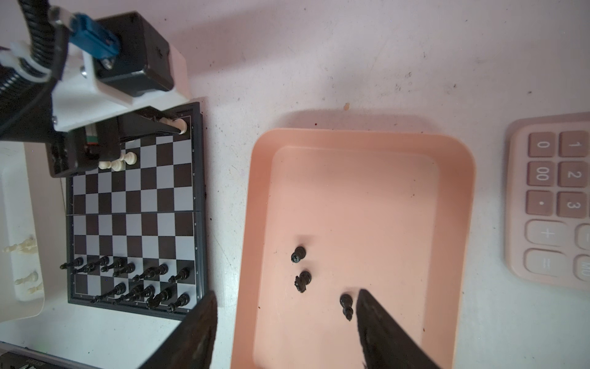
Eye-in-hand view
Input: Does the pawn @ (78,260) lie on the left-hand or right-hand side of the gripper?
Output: left
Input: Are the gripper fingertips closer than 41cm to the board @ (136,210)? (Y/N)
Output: Y.
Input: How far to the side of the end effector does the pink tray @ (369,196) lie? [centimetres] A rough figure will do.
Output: right 9
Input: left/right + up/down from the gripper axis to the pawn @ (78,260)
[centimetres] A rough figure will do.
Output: left 30 and down 14
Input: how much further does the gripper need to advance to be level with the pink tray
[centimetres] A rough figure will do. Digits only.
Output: 12
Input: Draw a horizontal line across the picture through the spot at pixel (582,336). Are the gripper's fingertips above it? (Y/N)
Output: Y.
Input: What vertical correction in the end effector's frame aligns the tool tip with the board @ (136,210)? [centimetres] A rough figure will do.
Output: down 7
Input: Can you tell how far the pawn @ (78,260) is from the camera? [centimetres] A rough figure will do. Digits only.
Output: 30
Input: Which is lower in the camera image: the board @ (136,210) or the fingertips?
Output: The fingertips.
